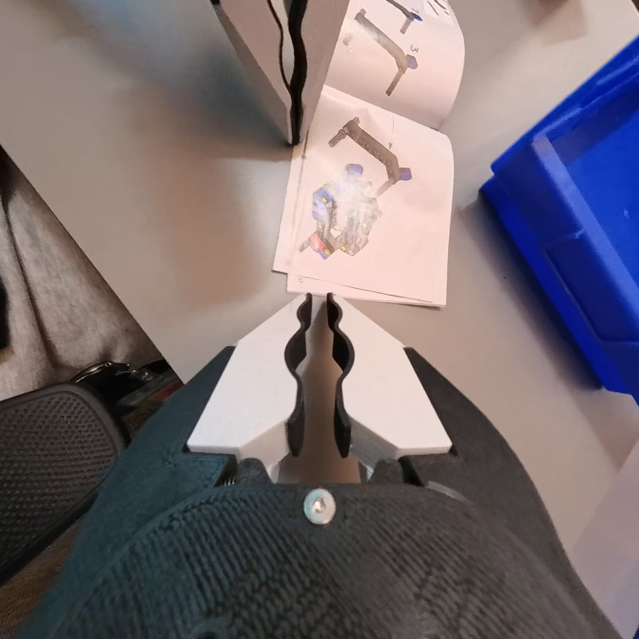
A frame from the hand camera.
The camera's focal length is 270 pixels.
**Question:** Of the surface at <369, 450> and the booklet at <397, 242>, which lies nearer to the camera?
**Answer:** The surface at <369, 450>.

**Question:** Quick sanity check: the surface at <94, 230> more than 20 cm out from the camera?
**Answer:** Nope

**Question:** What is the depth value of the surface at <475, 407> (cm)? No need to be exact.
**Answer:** It's about 7 cm away.

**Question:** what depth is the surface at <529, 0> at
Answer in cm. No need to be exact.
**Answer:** Maybe 25 cm.

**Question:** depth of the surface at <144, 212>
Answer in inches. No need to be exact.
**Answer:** 5 in from the camera.

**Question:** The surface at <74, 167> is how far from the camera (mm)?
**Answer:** 133 mm.

